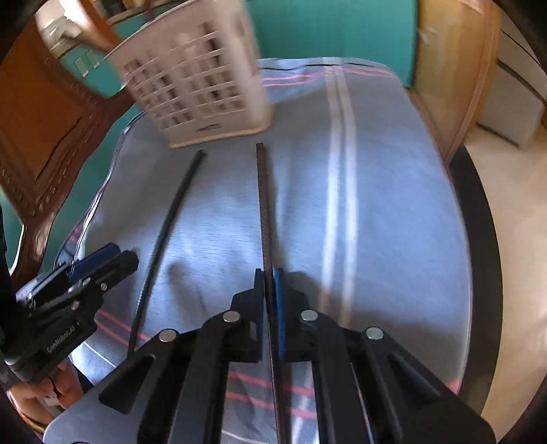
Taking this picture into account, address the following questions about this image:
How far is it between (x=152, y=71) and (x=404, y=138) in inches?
9.39

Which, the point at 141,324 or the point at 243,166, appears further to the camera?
the point at 243,166

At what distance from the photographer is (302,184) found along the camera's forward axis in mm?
156

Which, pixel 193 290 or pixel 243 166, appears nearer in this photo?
pixel 193 290

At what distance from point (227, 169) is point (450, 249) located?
190 mm

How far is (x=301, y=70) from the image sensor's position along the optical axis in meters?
0.241

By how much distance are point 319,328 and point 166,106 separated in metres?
0.235

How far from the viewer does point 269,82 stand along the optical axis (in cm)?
25.0

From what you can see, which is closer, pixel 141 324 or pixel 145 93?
pixel 141 324

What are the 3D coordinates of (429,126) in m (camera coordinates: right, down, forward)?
(0.774, -0.463, 0.727)

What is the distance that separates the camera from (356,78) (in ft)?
0.662

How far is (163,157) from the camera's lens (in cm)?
23.0

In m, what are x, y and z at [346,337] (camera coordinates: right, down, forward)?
(0.029, 0.044, 0.068)

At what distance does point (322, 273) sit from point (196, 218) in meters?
0.111

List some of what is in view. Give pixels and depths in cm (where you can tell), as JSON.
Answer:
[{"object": "white lattice utensil holder", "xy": [199, 89], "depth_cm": 16.2}, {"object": "teal wall", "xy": [342, 30]}, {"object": "brown chopstick", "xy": [263, 204], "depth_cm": 15.5}]

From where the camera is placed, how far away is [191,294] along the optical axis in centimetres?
13.7

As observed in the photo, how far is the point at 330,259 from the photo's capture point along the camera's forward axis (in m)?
0.123

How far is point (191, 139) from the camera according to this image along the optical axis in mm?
224
